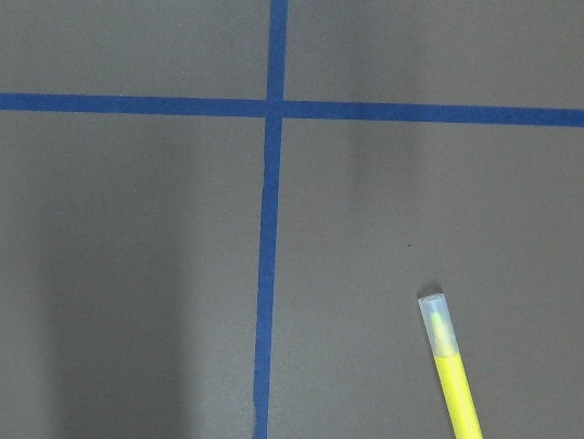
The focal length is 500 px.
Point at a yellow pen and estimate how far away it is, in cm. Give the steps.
Position in the image: (433, 305)
Endpoints: (446, 403), (471, 396)
Size in the image = √((471 − 446)² + (403 − 396)²) = 26 px
Real size ≈ 1.6 cm
Depth = focal length × real size / size in the image = 500 × 1.6 / 26 = 30.8 cm
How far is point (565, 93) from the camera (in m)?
0.297
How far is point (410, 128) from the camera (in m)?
0.302
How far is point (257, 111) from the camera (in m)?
0.303
